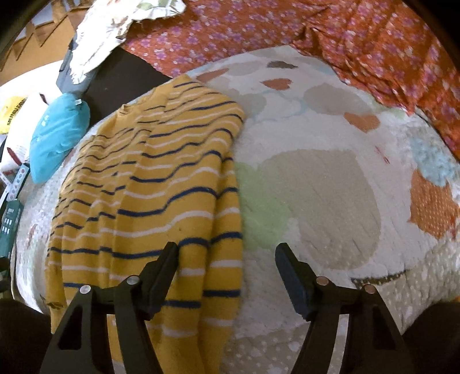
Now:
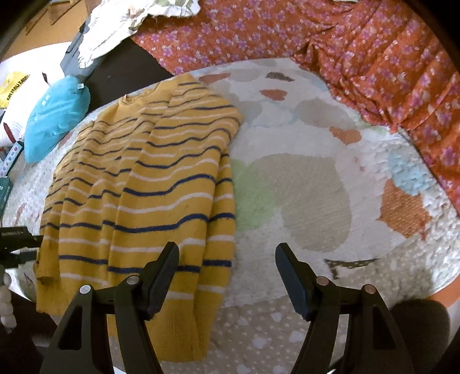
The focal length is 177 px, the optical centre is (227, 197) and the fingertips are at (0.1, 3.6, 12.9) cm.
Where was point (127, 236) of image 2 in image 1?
[125, 263]
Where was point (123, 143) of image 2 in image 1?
[120, 156]
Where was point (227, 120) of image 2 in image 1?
[228, 118]
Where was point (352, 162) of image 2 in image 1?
[374, 153]
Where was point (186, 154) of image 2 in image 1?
[182, 163]
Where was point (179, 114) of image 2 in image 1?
[175, 118]
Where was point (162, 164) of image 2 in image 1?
[158, 176]
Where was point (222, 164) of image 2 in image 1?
[225, 170]
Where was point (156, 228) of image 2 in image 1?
[152, 253]
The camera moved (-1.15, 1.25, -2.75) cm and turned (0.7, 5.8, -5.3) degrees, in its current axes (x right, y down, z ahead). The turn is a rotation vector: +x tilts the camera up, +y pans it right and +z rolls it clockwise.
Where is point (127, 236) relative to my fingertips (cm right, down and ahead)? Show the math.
Match in image 1: (125, 263)
Lens distortion: too large to triangulate
Estimated depth ≈ 14.2 cm
Right of the camera ≈ -9.2 cm
Down from the camera ≈ 3.6 cm
Offset = (right, down, depth) − fingertips = (-9.2, 3.6, 14.2) − (0.1, 3.6, 12.9) = (-9.3, 0.0, 1.3) cm
Would closing now pinch that exact spot? no
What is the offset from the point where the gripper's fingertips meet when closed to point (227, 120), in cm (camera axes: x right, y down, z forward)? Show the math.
Match in image 1: (228, 118)
Lens distortion: small
Corrected for the turn = (228, 118) rotated by (-0.7, -5.8, 5.3) degrees = (217, 120)
Parallax in x = 217 − 227 = -10 px
Pixels from centre = 217 − 227 = -10 px
Depth = (focal length × move right − pixels from centre × move ahead) ÷ parallax = (177 × (-1.15) − (-10) × (-2.75)) ÷ (-10) = (-203.55 − 27.5) ÷ (-10) = -231.05 ÷ (-10) = 23.1 cm
Right of the camera ≈ 0.1 cm
Down from the camera ≈ -10.9 cm
Offset = (right, down, depth) − fingertips = (0.1, -10.9, 23.1) − (0.1, 3.6, 12.9) = (0.0, -14.5, 10.2) cm
Would closing now pinch that exact spot? no
